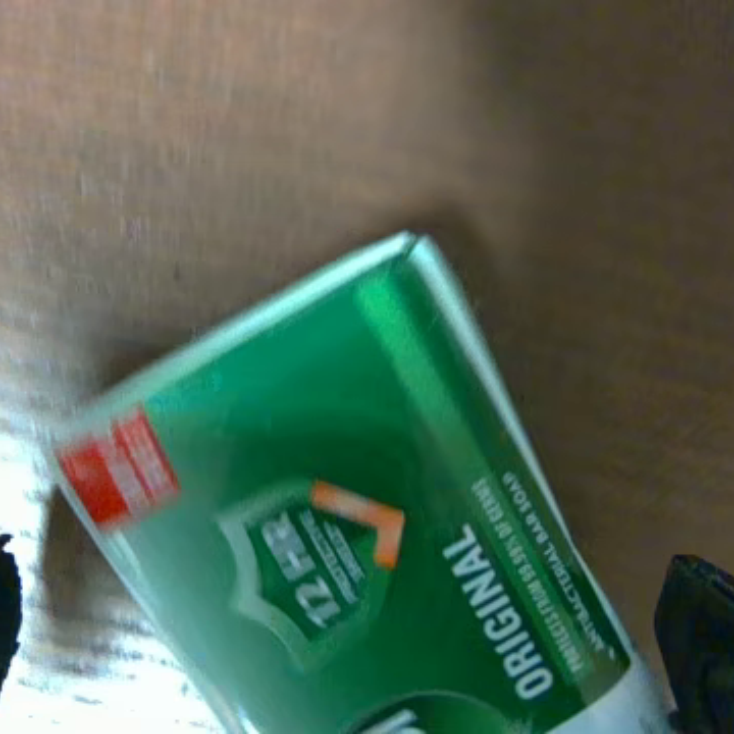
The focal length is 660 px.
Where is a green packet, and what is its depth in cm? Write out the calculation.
Location: (302, 480)
Endpoints: (178, 655), (543, 475)
Size in pixels = sqrt((543 - 178)^2 + (655 - 475)^2) = 407 px
Physical size: about 5.0 cm
Depth = focal length * physical size / size in pixels = 660 * 5.0 / 407 = 8.1 cm
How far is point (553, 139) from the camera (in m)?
0.107
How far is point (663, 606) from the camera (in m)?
0.095
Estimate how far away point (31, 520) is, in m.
0.105
